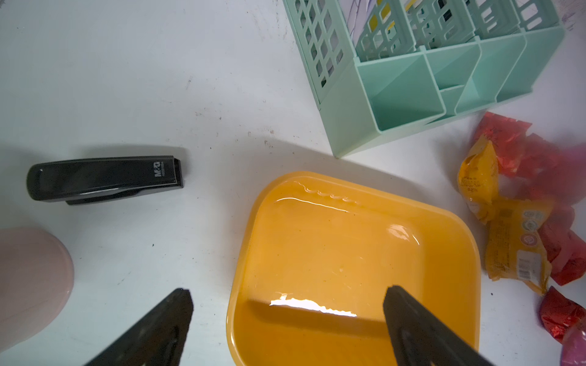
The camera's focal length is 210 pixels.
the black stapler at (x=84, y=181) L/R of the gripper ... left
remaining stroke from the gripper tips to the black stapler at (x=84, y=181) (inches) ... 3.4
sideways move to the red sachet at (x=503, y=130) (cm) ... right 31.1
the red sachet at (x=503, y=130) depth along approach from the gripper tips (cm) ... 23.3
